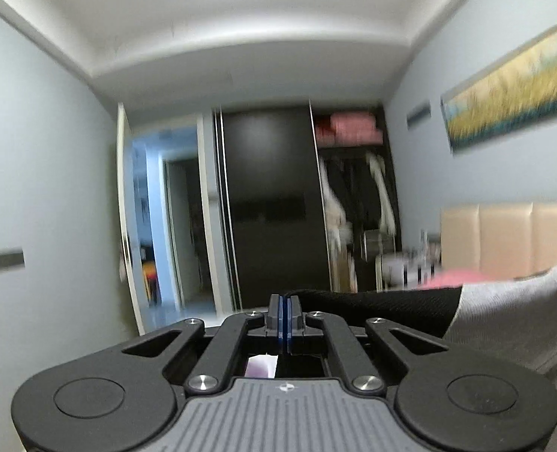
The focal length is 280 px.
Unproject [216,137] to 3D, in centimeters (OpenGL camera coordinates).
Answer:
(-64.5, 92.2, -280.4)

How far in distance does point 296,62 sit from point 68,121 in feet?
6.530

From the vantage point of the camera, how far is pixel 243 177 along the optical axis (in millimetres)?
2813

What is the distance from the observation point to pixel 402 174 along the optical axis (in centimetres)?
282.9

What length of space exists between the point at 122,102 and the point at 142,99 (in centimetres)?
21.6

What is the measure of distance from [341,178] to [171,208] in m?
2.448

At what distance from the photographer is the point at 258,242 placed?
2.807 metres

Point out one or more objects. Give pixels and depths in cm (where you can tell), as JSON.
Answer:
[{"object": "open white door", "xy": [125, 209], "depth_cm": 202.6}, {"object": "pale blue-grey walls", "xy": [48, 179], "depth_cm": 138.7}, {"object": "garment", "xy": [510, 307]}, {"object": "dark wardrobe", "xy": [270, 194], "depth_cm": 281.7}, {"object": "white ceiling", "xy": [247, 33], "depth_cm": 178.3}]

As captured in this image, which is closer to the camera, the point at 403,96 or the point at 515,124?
the point at 515,124

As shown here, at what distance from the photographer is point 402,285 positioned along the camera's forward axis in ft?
6.994

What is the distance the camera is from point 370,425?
1.75 inches

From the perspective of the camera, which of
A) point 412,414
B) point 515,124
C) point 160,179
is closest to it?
point 412,414

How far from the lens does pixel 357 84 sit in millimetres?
2644

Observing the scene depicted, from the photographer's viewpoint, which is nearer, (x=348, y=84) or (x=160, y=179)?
(x=348, y=84)

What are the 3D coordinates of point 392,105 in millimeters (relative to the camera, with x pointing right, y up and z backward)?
(1265, 1353, -2767)

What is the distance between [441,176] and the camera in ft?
6.737

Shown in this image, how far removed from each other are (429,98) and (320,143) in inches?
50.91

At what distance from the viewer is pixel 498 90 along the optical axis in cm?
116.8
